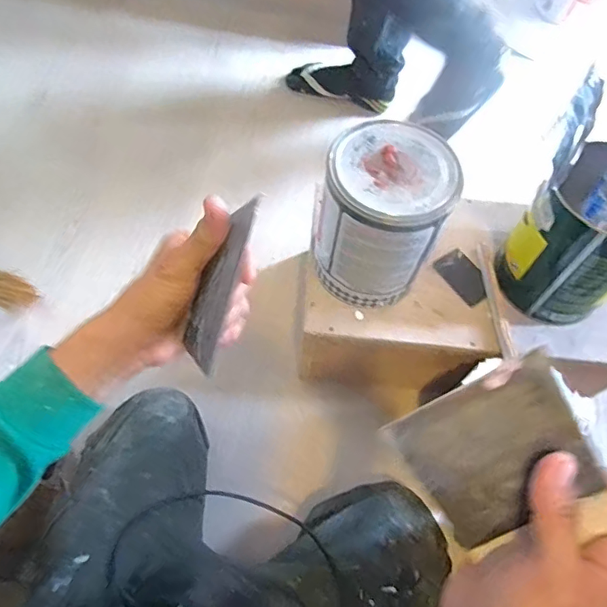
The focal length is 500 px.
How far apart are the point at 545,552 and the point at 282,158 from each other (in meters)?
1.017

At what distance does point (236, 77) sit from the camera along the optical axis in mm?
1230

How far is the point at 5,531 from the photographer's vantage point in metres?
0.674

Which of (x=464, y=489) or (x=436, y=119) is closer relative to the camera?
(x=464, y=489)

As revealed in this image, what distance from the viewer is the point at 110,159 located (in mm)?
1142

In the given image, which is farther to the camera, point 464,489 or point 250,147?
point 250,147

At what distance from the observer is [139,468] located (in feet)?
2.072

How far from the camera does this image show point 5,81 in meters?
1.198

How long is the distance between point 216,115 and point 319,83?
10.10 inches

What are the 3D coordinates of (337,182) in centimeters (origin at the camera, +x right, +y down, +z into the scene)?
(3.9, -13.8, 57.6)

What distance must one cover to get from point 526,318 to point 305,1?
1314 mm

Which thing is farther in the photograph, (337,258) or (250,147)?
(250,147)

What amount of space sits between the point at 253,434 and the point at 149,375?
0.732ft

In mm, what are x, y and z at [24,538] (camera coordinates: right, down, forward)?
(-381, 321, 689)

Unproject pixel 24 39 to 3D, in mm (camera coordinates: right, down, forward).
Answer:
(-685, -650, 1239)

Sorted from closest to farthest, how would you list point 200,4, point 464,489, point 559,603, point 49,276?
1. point 559,603
2. point 464,489
3. point 49,276
4. point 200,4

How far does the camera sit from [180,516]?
0.600m

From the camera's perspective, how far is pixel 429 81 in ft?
3.681

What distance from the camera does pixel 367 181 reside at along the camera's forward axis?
58.7cm

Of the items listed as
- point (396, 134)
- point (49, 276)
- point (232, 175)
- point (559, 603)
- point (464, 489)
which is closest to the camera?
point (559, 603)

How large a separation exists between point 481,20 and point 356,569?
938 mm

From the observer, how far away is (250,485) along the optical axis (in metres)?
0.792

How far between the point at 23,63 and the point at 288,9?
806mm
